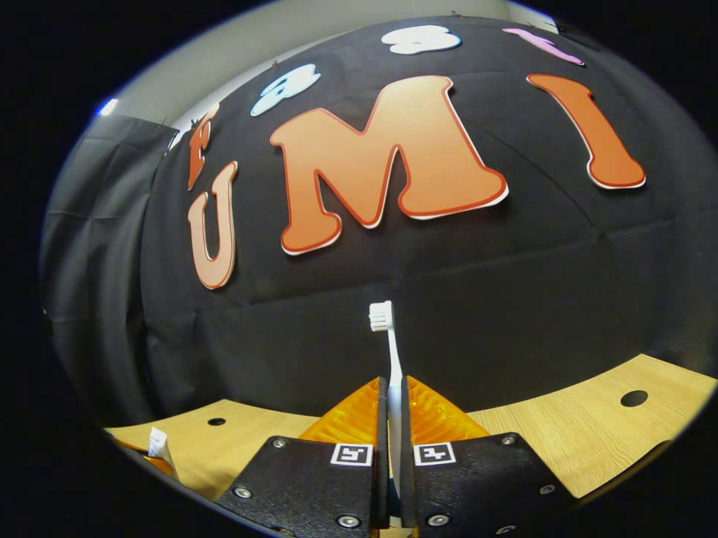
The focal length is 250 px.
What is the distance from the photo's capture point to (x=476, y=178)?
0.283 m

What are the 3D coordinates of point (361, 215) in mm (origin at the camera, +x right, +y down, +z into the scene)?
(3, -92, 356)

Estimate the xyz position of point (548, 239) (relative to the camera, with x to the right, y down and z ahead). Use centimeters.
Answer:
(26.2, -5.0, 25.7)

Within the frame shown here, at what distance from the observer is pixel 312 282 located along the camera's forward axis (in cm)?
40.7

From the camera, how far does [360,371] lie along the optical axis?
0.399 metres

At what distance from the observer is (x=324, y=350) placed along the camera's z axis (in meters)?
0.419

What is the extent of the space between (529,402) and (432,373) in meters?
0.226

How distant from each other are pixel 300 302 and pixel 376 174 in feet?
0.914

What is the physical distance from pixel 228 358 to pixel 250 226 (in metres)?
0.404

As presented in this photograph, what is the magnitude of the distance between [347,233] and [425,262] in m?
0.129

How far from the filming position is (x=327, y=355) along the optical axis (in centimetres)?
41.8

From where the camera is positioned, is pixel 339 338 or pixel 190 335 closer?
pixel 339 338

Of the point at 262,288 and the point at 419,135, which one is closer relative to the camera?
the point at 419,135

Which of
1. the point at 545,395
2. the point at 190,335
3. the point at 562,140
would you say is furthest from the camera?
the point at 190,335

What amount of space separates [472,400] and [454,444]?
1.253 ft

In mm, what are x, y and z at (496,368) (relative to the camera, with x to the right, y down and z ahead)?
(220, 186, 312)

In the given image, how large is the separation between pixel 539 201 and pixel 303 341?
0.483 m

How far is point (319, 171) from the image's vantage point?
375 millimetres

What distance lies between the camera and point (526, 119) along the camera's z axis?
23.3cm

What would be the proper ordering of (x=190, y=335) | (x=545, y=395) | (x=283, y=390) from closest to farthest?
(x=545, y=395) → (x=283, y=390) → (x=190, y=335)

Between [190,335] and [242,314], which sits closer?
[242,314]

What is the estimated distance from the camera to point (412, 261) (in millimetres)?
338

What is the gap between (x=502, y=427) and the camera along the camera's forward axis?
26.7 cm
